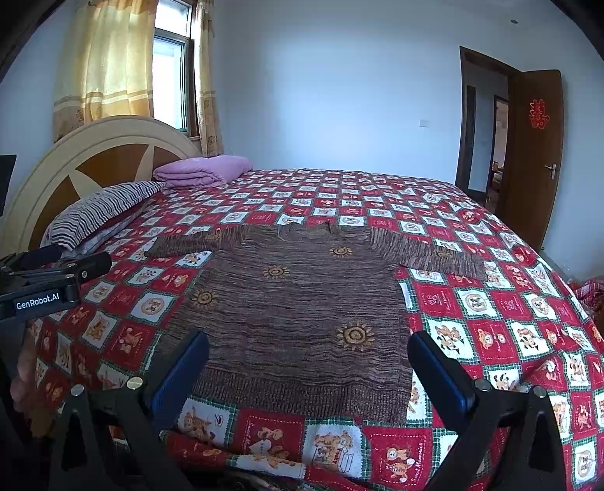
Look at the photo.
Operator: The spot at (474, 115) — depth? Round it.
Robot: 284 cm
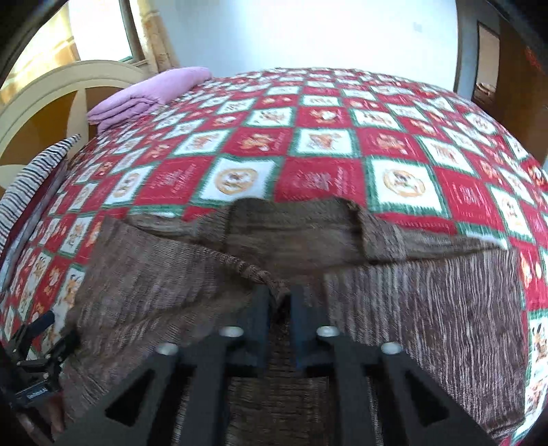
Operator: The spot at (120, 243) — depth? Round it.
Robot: 17 cm
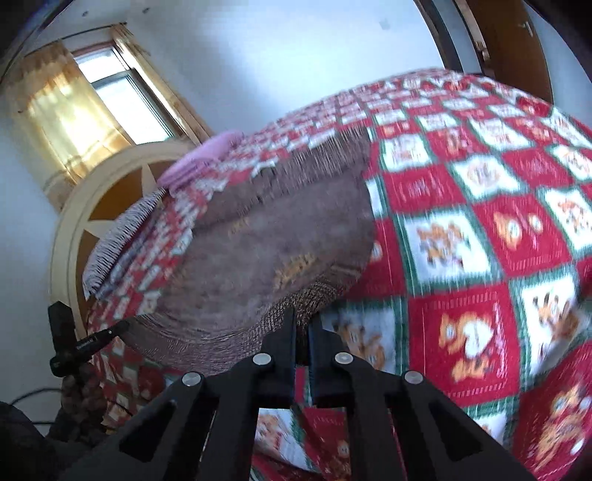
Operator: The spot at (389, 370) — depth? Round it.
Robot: 14 cm
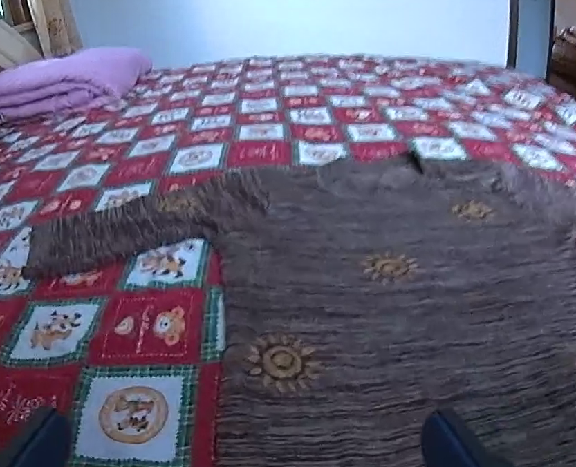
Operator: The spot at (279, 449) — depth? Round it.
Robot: 24 cm
